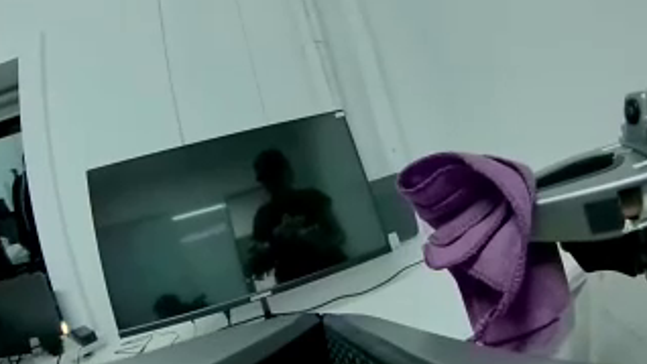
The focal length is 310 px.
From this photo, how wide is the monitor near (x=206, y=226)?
355 mm.
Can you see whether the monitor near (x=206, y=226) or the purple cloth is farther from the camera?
The monitor.
